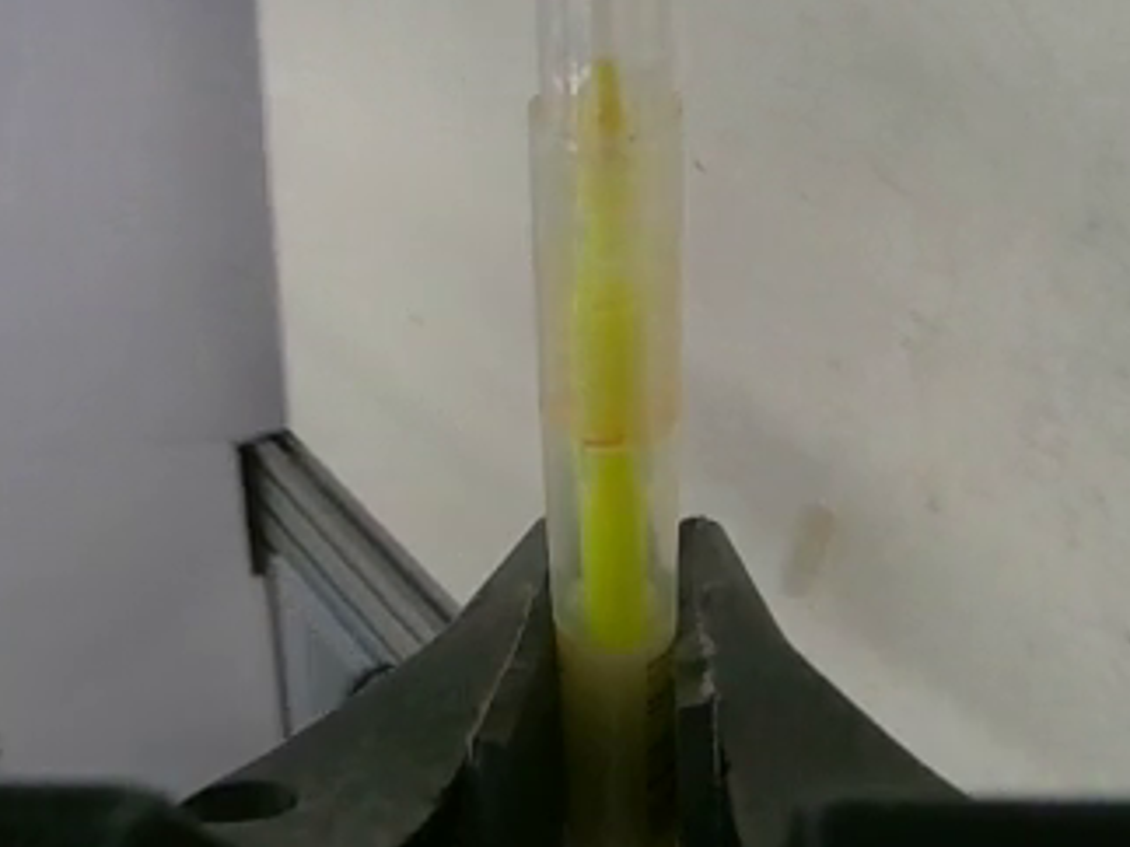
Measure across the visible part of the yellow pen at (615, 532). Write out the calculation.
Actual span ≈ 1.1 cm
Endpoints: (547, 532), (673, 532)
Span in pixels = 673 - 547 = 126 px
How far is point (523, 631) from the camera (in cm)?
10.8
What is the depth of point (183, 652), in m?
0.864
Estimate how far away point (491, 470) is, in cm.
58.6
